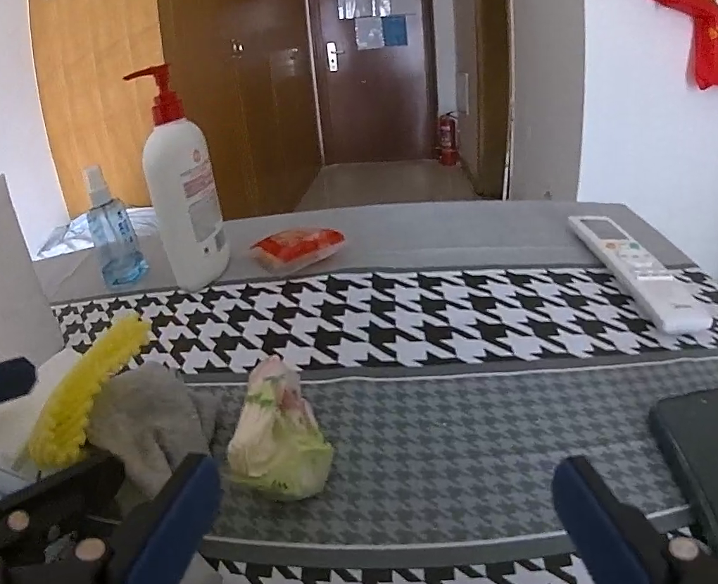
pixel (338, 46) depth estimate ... 3.27 metres
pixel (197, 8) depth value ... 1.33 metres
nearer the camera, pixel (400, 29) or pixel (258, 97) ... pixel (258, 97)
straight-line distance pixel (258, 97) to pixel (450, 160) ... 1.91 metres
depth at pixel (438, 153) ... 3.69 metres
